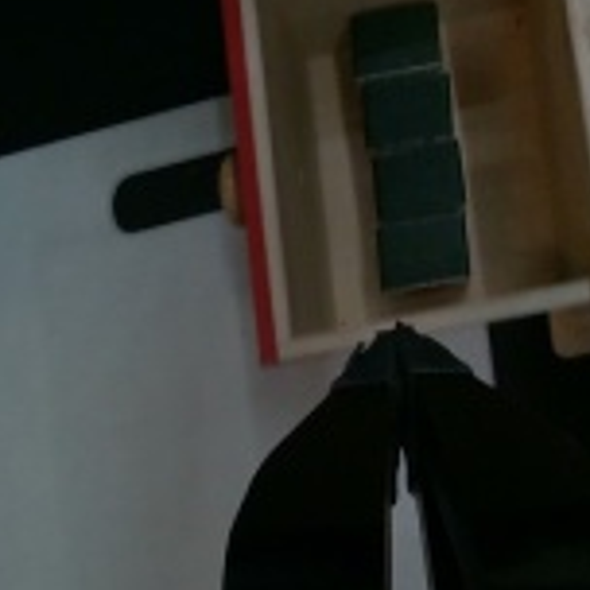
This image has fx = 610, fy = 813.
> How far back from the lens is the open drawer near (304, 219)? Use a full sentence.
The open drawer near (304, 219) lies at roughly 10 inches from the camera.
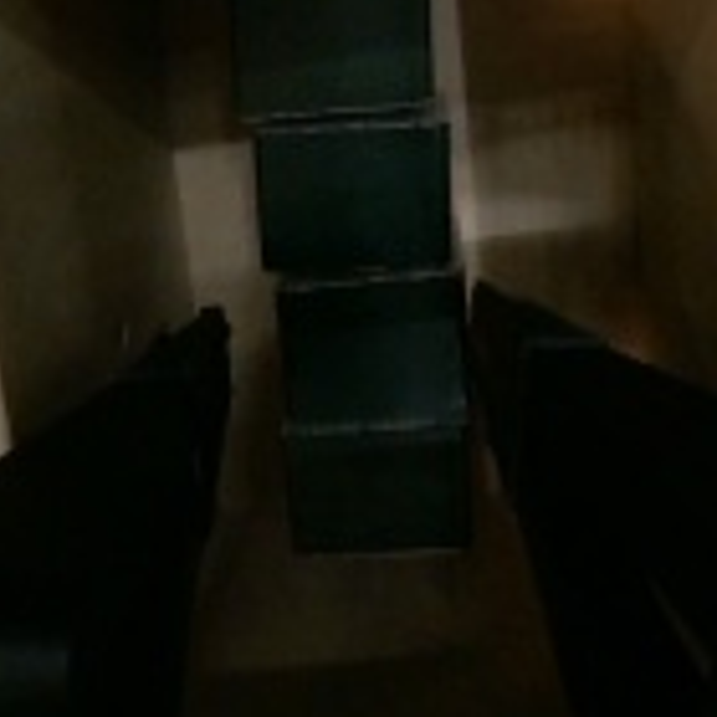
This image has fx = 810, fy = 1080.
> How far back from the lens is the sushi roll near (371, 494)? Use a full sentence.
The sushi roll near (371, 494) lies at roughly 6 inches from the camera.
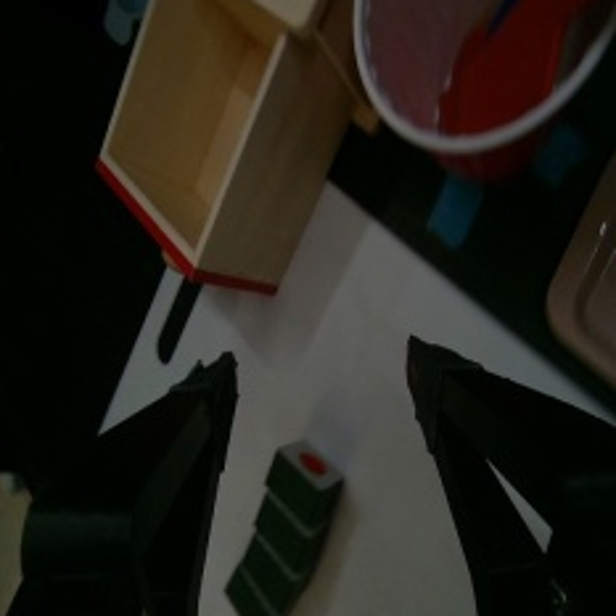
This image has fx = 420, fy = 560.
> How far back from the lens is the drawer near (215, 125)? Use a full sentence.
The drawer near (215, 125) lies at roughly 14 inches from the camera.
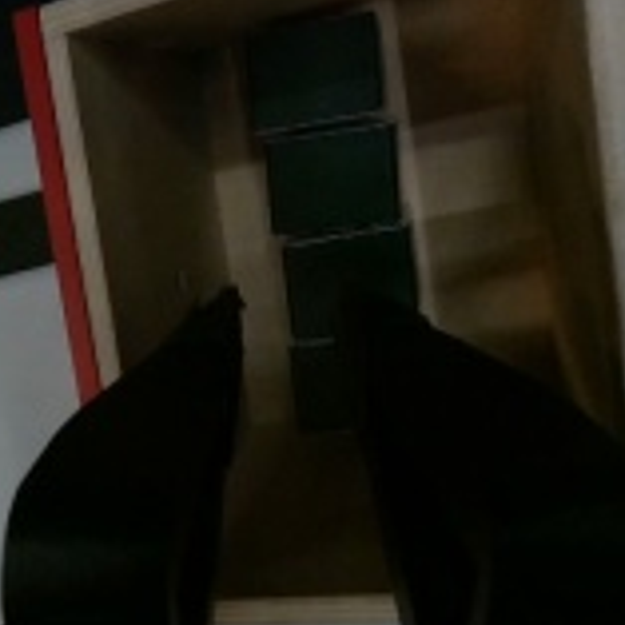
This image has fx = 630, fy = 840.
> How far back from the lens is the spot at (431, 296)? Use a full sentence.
The spot at (431, 296) lies at roughly 9 inches from the camera.
